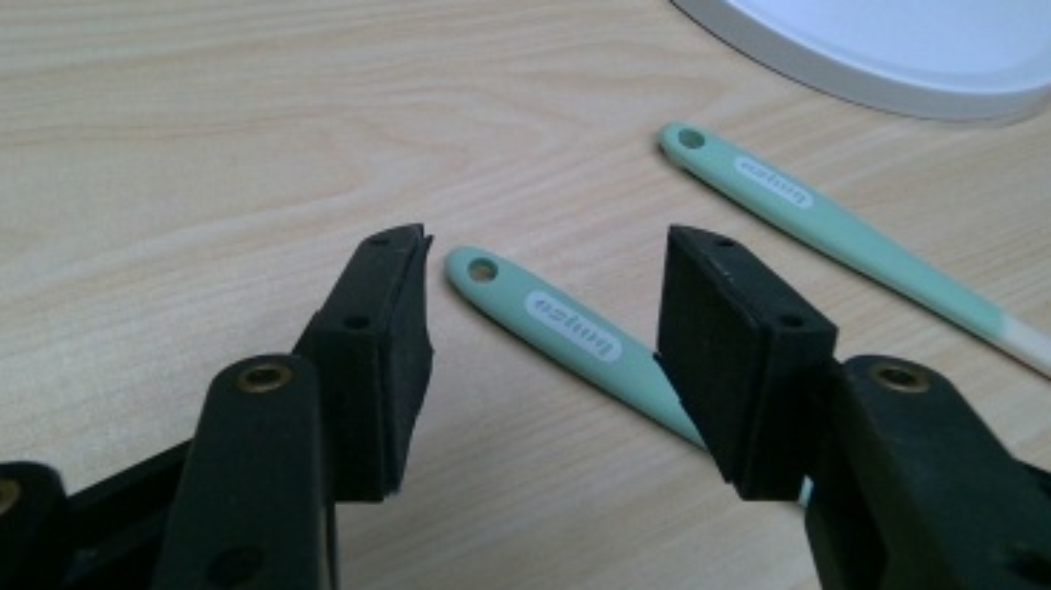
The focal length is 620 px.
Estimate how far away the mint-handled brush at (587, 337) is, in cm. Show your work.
Physical size ≈ 1.3 cm
Opposite edges: (569, 367), (599, 319)
Apparent size = √((599 − 569)² + (367 − 319)²) = 57 px
Depth = focal length × physical size / apparent size = 620 × 1.3 / 57 = 14.1 cm
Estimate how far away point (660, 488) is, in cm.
13.2
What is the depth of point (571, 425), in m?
0.136
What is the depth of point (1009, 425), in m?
0.157
